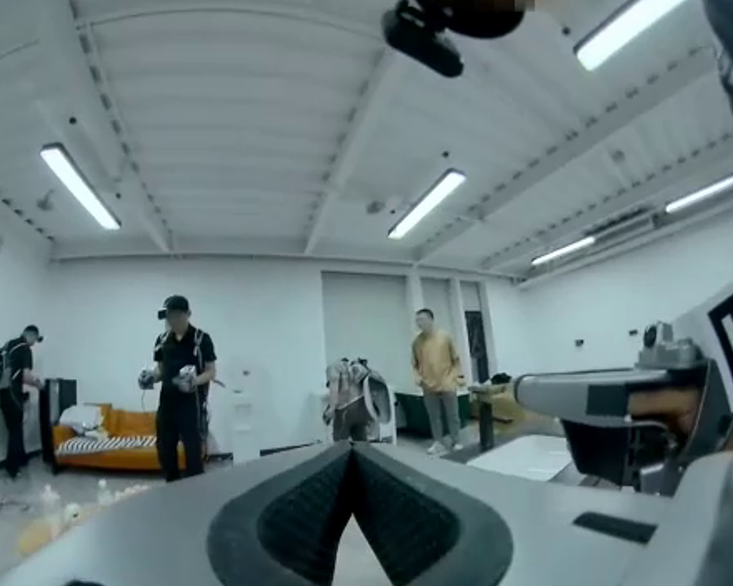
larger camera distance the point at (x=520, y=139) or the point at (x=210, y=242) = the point at (x=210, y=242)
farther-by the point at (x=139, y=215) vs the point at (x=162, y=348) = 0.52 m
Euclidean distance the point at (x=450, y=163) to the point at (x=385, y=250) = 1.83 m
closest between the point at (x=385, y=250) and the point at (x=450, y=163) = the point at (x=450, y=163)
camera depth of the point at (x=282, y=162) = 2.06 m
